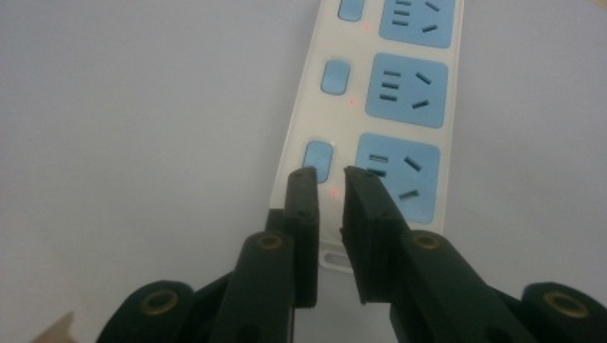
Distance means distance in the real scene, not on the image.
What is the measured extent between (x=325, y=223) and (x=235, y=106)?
0.325ft

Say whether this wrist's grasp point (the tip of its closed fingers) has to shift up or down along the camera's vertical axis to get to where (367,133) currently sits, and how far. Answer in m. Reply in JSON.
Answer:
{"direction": "up", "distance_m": 0.023}

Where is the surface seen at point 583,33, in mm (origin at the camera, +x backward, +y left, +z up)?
(-187, -169, 83)

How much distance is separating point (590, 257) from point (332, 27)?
0.554 feet

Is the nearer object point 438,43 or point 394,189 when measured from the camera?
point 394,189

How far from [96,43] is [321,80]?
146mm

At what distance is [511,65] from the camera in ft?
0.595

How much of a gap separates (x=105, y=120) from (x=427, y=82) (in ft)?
0.563

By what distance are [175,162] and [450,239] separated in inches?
5.77

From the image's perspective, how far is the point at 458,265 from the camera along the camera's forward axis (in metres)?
0.062

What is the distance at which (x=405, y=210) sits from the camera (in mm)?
126

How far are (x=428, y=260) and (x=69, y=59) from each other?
0.223m

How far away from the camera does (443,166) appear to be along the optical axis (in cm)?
13.1

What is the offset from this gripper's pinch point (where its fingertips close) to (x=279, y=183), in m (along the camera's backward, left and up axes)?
(-0.011, 0.018, 0.002)

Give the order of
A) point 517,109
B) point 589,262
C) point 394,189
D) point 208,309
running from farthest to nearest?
point 517,109
point 589,262
point 394,189
point 208,309

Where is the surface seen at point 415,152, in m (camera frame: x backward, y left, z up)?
(-0.133, -0.048, 0.008)

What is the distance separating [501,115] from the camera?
17.2 cm

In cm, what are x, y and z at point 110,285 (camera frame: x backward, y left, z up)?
(-14.9, 9.2, -5.5)

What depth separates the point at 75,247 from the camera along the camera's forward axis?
0.504ft

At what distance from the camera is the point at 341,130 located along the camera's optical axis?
13.8 centimetres

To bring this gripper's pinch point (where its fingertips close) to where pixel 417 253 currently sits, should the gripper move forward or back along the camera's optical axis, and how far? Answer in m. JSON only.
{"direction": "back", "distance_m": 0.047}

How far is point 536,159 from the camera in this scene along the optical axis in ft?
0.539

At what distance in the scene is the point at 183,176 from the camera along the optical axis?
0.163 m

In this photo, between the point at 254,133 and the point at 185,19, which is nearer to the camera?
the point at 254,133

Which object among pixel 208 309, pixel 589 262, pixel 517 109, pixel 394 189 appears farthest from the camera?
pixel 517 109

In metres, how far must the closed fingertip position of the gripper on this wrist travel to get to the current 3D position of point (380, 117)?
0.048
